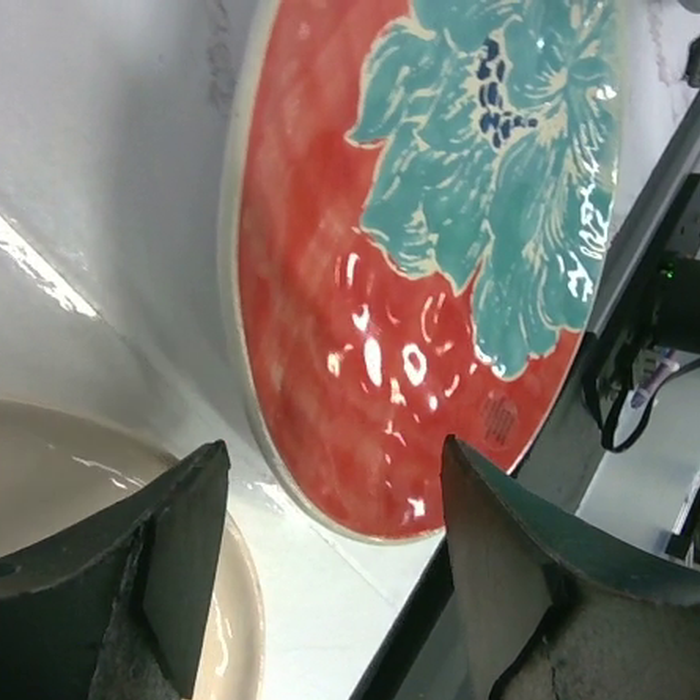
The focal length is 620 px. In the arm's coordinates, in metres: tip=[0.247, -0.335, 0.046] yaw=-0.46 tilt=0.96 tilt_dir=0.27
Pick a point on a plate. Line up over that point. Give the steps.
Plate: pixel (417, 197)
Where the gripper would land: (293, 441)
Gap right in the picture ≈ 0.065 m
Gap up in the picture ≈ 0.059 m
Picture right, in the arm's axes = (cos(yaw), sin(yaw)) = (cos(-0.46), sin(-0.46)) = (0.896, -0.444)
Picture up, in the arm's axes = (-sin(yaw), cos(yaw)) = (0.444, 0.896)
Move = gap right × picture right + gap up × picture up = 0.065 × (0.896, -0.444) + 0.059 × (0.444, 0.896) = (0.084, 0.024) m
Target = tip + move = (0.247, -0.335) + (0.084, 0.024) = (0.331, -0.311) m
Distance to move = √(0.084² + 0.024²) = 0.087 m
Lined up before moving (within 0.02 m)? 0.087 ≥ 0.02, so no
